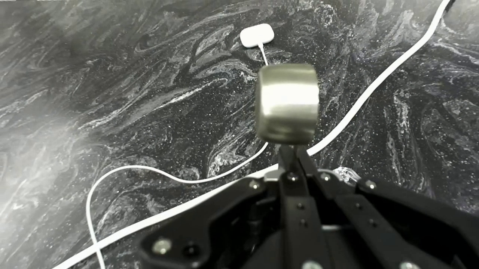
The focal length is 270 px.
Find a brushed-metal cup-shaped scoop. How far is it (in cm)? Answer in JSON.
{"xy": [286, 101], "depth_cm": 12.1}
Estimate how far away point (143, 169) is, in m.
0.376
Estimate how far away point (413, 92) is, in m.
0.371
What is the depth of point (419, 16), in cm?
46.3
